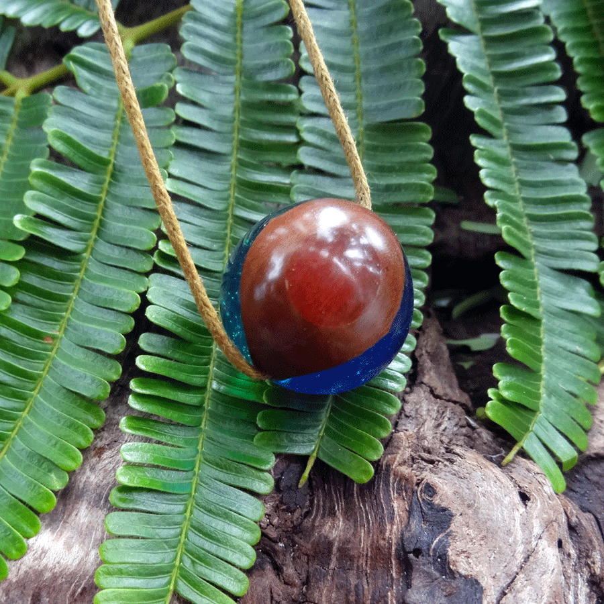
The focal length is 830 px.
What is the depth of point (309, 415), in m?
0.115
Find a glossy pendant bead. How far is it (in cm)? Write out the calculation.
Location: (318, 296)
Opposite edges: (290, 388), (347, 201)
Size in pixels = √((347 − 290)² + (388 − 201)²) = 195 px
Actual size ≈ 2.5 cm
Depth = focal length × actual size ÷ size in pixels = 830 × 2.5 ÷ 195 = 10.6 cm
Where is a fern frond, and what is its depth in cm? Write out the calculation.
Location: (329, 427)
Opposite edges: (258, 423), (390, 431)
Size in pixels = √((390 − 258)² + (431 − 423)²) = 132 px
Actual size ≈ 1.8 cm
Depth = focal length × actual size ÷ size in pixels = 830 × 1.8 ÷ 132 = 11.3 cm
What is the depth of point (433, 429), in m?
0.123
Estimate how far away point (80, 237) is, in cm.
12.2
